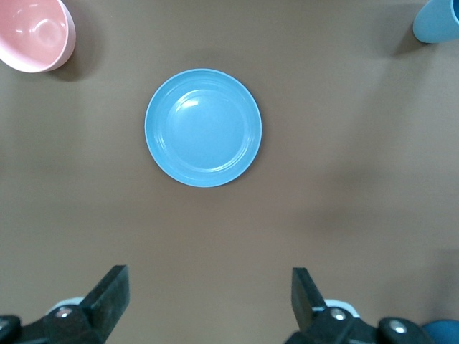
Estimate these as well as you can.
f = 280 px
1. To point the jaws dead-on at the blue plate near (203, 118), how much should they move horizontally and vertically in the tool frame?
35 millimeters left, 117 millimeters up
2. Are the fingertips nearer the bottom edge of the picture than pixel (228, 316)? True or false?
False
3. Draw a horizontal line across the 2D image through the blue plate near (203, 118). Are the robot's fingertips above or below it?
Below
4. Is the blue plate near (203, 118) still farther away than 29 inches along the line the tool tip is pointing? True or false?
False
